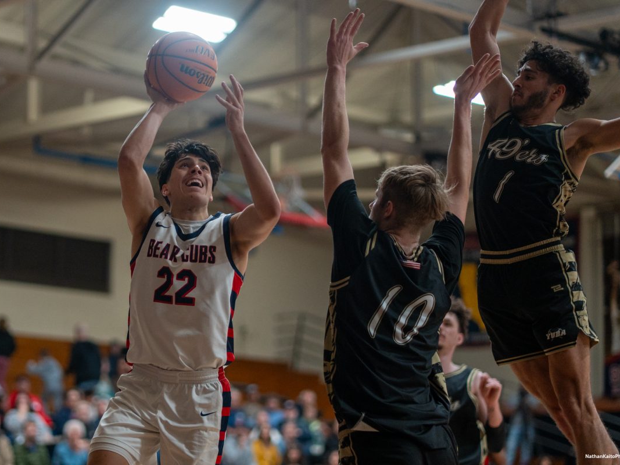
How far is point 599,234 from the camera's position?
76.6 ft

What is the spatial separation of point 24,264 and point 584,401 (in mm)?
19084

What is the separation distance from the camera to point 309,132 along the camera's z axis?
18813 mm

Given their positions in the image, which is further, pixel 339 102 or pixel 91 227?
pixel 91 227

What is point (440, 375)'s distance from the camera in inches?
170

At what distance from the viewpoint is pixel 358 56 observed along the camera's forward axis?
16.9m

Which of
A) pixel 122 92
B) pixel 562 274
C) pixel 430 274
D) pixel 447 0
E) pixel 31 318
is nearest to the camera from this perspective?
pixel 430 274

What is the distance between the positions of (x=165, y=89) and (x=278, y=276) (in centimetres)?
2126

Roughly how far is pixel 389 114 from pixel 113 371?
351 inches

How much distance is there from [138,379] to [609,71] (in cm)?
1537

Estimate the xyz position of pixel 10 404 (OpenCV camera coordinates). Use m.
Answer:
(-4.94, 2.84, 15.21)

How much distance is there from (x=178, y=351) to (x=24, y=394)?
1088 cm

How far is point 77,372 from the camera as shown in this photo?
19.2 meters

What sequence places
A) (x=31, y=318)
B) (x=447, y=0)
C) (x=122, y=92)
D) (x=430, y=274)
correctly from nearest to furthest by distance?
(x=430, y=274)
(x=447, y=0)
(x=122, y=92)
(x=31, y=318)

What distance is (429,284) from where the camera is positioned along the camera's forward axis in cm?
414

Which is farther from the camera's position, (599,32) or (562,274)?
(599,32)

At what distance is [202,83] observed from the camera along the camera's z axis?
18.6ft

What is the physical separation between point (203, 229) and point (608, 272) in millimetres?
18907

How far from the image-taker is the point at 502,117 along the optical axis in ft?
17.9

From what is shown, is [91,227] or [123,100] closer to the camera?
[123,100]

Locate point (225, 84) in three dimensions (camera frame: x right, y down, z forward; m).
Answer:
(-0.45, -0.79, 4.94)

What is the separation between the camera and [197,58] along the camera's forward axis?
5.64m

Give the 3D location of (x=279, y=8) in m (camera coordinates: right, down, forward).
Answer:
(-0.61, -4.44, 18.32)
